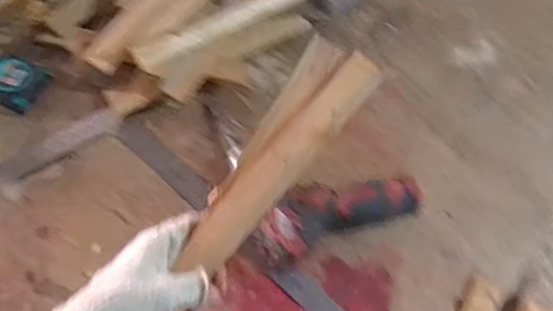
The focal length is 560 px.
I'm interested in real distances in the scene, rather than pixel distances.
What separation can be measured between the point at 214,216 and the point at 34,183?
11.45 inches

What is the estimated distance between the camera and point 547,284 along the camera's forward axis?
64.8cm

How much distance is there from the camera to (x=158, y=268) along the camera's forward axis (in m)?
0.46

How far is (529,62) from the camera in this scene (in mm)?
751

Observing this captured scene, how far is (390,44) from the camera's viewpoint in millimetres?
753

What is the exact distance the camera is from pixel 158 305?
44.0 cm

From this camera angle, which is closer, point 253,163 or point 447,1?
point 253,163

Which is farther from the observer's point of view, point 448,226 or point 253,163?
point 448,226

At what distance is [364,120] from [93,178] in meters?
0.34

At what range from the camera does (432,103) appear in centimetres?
73.2

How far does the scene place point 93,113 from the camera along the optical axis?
69.5 cm

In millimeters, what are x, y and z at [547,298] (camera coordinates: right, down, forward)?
(308, 162, 639)

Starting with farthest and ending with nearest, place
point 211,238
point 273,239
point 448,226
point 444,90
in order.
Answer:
1. point 444,90
2. point 448,226
3. point 273,239
4. point 211,238

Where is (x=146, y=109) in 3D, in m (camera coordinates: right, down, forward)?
(-0.161, -0.056, 0.697)

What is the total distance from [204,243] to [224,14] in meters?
0.34

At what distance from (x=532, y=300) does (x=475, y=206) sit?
0.402 ft

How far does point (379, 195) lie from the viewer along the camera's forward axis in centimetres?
63.3

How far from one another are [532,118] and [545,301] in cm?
23.2

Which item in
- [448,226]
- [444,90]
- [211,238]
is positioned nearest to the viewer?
[211,238]

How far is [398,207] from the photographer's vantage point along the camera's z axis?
634 mm

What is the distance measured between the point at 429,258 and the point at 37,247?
1.473ft

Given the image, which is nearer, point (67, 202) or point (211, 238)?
point (211, 238)

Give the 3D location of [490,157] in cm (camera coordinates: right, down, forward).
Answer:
(27.1, 0.3, 71.1)
